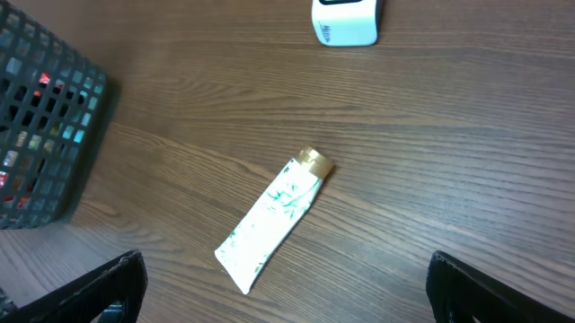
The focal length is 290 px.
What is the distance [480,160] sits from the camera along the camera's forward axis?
32.5cm

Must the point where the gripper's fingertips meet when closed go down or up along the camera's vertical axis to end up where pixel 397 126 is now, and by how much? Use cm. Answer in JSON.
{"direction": "up", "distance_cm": 7.9}

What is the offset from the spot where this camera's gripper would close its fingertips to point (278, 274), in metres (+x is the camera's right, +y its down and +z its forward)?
(-0.009, 0.118, 0.291)

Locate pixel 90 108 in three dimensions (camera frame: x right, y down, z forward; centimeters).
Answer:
(-39.7, -10.6, 59.0)

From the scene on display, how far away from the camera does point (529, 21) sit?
0.343 metres

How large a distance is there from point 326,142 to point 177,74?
14.26 inches

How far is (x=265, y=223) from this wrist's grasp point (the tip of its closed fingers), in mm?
287

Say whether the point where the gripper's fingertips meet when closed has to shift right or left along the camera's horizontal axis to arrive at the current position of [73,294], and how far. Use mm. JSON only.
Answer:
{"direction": "left", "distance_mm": 48}

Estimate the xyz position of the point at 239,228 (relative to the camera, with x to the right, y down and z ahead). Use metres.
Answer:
(-0.063, 0.094, 0.403)

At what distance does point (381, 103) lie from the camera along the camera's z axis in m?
0.393

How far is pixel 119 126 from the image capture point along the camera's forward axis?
62.5 cm

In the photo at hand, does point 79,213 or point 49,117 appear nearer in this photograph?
point 49,117

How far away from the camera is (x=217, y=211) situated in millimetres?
455

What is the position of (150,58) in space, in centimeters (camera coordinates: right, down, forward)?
(-29.9, -22.6, 64.5)

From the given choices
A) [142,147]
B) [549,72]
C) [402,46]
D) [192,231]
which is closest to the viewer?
[549,72]

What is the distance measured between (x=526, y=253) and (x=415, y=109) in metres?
0.194

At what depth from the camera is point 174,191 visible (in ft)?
1.653

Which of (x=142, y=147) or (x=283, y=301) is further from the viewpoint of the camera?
(x=142, y=147)

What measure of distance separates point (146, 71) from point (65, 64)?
148 millimetres

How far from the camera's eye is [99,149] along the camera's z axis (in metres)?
0.628

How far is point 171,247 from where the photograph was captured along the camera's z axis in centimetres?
47.4

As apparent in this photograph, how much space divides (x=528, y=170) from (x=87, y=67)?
0.731m

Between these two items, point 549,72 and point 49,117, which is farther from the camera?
point 49,117

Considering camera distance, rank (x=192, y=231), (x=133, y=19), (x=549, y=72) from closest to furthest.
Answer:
(x=549, y=72) → (x=192, y=231) → (x=133, y=19)

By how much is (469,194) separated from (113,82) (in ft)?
2.405

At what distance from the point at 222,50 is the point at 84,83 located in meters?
0.284

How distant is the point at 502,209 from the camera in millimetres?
304
